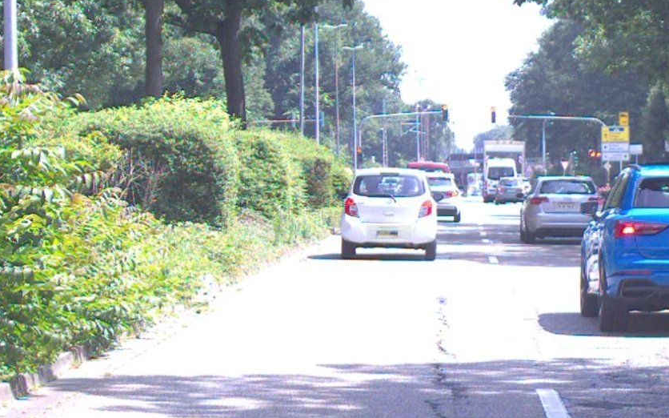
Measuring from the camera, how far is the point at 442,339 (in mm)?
24476

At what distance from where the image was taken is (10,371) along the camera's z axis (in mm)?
16495

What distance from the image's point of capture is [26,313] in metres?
16.3

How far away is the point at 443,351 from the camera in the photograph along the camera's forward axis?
75.0ft

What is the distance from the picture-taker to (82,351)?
18.3 meters

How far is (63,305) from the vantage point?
1834cm

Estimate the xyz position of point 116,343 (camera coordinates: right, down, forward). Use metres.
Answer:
(-1.71, 1.05, 21.47)

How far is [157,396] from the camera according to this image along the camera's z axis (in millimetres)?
18184

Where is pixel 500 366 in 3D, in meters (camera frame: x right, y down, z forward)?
(1.27, 1.20, 21.02)

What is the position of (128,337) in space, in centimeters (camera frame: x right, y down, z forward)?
(-166, 103, 2203)

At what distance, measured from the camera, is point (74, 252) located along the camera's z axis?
18148 mm

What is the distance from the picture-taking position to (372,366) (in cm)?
2096
